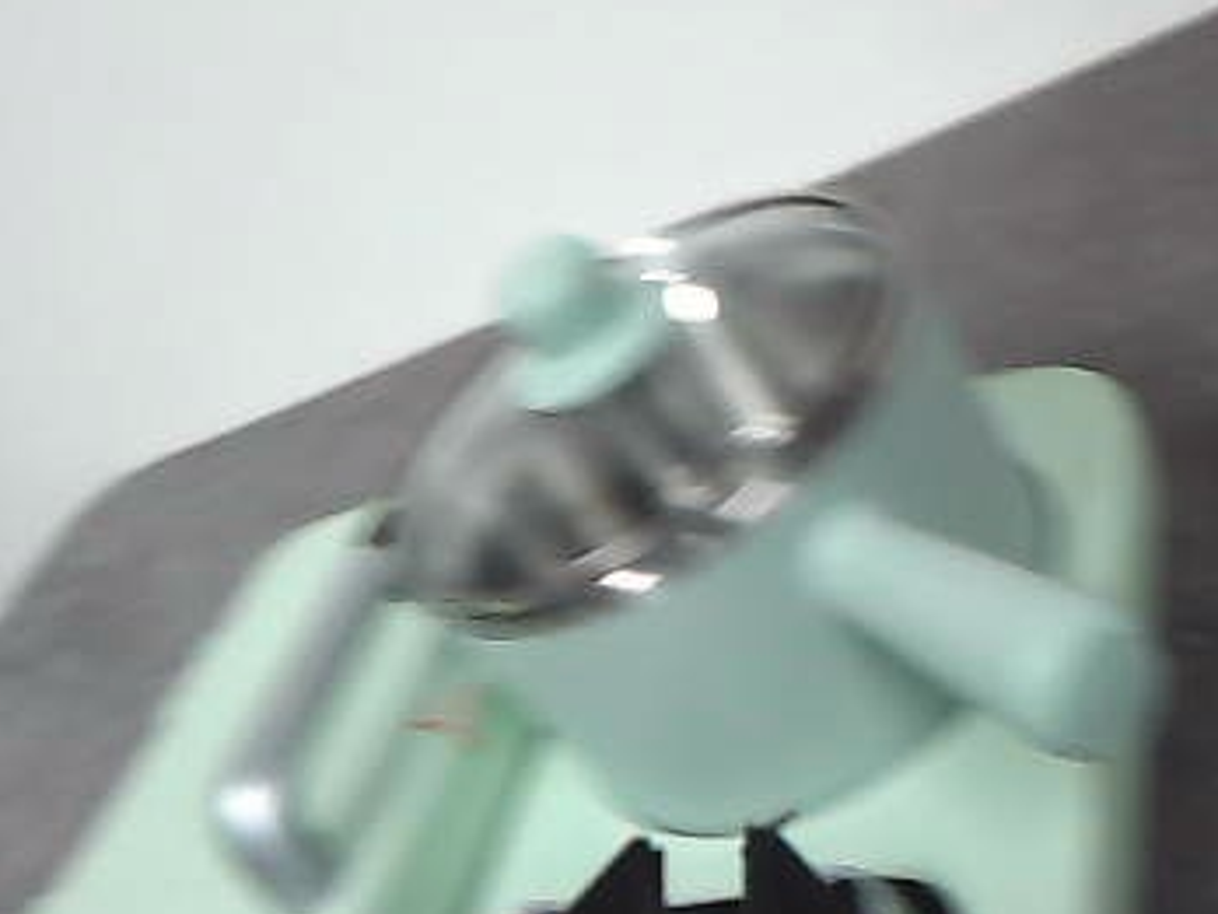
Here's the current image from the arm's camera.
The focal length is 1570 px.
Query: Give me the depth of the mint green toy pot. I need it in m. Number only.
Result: 0.347
